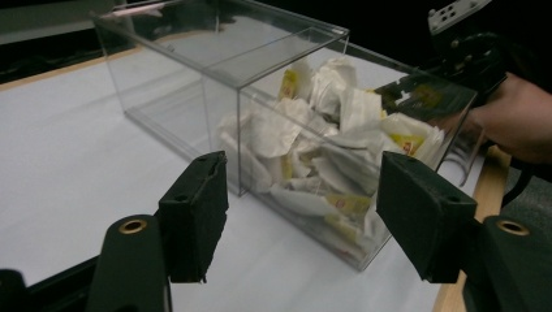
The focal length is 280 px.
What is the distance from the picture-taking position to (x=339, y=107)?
0.249 metres

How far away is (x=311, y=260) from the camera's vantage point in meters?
0.217

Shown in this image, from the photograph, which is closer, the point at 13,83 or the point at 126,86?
the point at 126,86

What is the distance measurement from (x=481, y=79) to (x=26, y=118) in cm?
47.4

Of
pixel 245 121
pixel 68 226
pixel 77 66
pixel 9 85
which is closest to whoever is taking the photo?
pixel 245 121

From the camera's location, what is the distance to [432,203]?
2.71 inches

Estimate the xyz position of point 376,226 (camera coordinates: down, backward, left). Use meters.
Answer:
(0.047, -0.186, -0.066)

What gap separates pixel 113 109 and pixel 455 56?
37.6 centimetres

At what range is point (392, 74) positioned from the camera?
0.880 ft

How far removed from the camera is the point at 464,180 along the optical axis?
0.305 meters

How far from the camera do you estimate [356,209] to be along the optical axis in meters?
0.192

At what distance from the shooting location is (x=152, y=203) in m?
0.244

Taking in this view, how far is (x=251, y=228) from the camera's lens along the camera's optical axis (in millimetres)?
234

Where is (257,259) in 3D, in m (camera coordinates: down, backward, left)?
(0.078, -0.214, 0.015)

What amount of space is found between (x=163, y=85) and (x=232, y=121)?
0.081 metres

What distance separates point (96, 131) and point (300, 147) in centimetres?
23.1

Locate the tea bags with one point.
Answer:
(326, 137)

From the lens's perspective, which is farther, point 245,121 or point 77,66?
point 77,66
